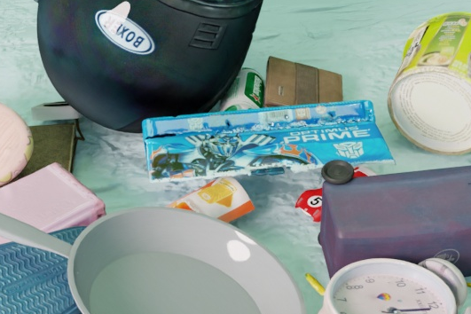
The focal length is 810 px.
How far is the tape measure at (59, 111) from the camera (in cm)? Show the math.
Edges: (32, 116), (80, 114)
Physical size ~ 6.0 cm
Size in the image = sqrt((80 - 32)**2 + (116 - 114)**2) = 48 px
Depth = focal length * physical size / size in the image = 810 * 6.0 / 48 = 101.2 cm
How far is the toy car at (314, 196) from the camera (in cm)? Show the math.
Edges: (305, 214), (362, 166)
Physical size ~ 7.7 cm
Size in the image = sqrt((362 - 305)**2 + (214 - 166)**2) = 75 px
Depth = focal length * physical size / size in the image = 810 * 7.7 / 75 = 83.2 cm
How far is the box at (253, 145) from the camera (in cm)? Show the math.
Edges: (144, 152), (379, 129)
Physical size ~ 24.6 cm
Size in the image = sqrt((379 - 144)**2 + (152 - 129)**2) = 236 px
Depth = focal length * physical size / size in the image = 810 * 24.6 / 236 = 84.4 cm
